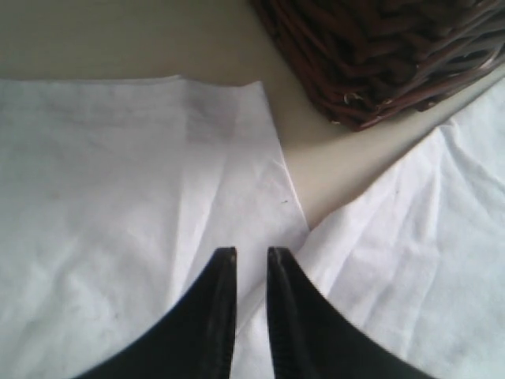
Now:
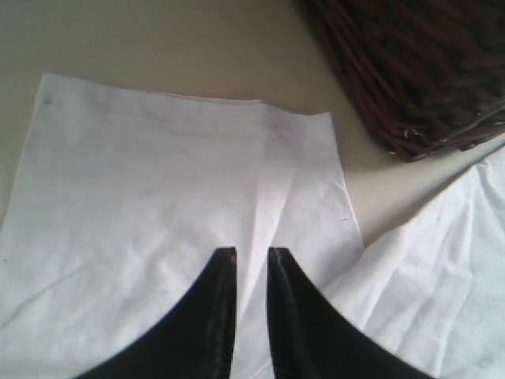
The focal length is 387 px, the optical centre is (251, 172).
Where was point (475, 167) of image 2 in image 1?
[439, 129]
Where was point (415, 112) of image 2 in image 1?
[351, 71]
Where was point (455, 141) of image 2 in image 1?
[404, 101]
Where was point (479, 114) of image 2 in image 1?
[418, 67]
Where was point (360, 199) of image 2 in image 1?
[304, 179]
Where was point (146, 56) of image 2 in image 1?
[51, 41]
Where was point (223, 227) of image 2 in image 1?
[143, 228]
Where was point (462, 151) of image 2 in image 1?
[421, 111]
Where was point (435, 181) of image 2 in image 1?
[392, 149]
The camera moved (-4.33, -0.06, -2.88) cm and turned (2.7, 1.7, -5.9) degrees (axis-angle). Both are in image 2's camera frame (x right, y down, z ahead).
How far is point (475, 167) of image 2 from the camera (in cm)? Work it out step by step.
Same point in image 1: (439, 129)
Lens distortion: small
Corrected for the turn = (439, 129) rotated by (-2.7, -1.7, 5.9) degrees = (427, 166)
Disparity in x = 427 − 475 = -48 px
Pixels from centre = 427 − 251 = 176 px
Depth = (focal length × move right − pixels from centre × move ahead) / disparity = (387 × (-4.33) − 176 × (-2.88)) / (-48) = (-1675.71 − (-506.88)) / (-48) = -1168.83 / (-48) = 24.4 cm
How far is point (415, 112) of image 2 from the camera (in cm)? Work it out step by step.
Same point in image 1: (351, 71)
Lens distortion: small
Corrected for the turn = (351, 71) rotated by (-2.7, -1.7, 5.9) degrees = (347, 101)
Disparity in x = 347 − 415 = -68 px
Pixels from centre = 347 − 251 = 96 px
Depth = (focal length × move right − pixels from centre × move ahead) / disparity = (387 × (-4.33) − 96 × (-2.88)) / (-68) = (-1675.71 − (-276.48)) / (-68) = -1399.23 / (-68) = 20.6 cm
